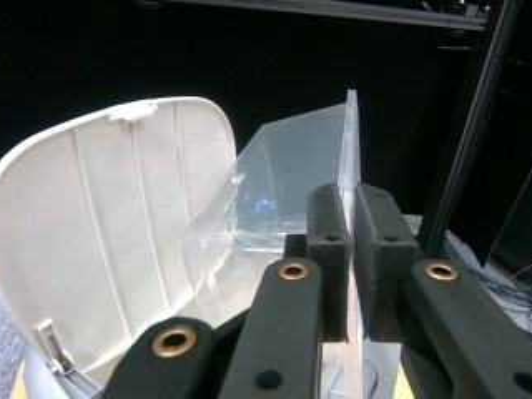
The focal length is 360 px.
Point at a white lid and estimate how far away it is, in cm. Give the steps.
Location: (97, 192)
Edge pixels: (10, 311), (220, 110)
Apparent size = √((220 - 10)² + (311 - 110)²) = 291 px
Real size ≈ 16.8 cm
Depth = focal length × real size / apparent size = 360 × 16.8 / 291 = 20.8 cm
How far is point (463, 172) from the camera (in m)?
1.442
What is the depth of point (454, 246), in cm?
167.2
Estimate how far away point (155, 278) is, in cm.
24.7
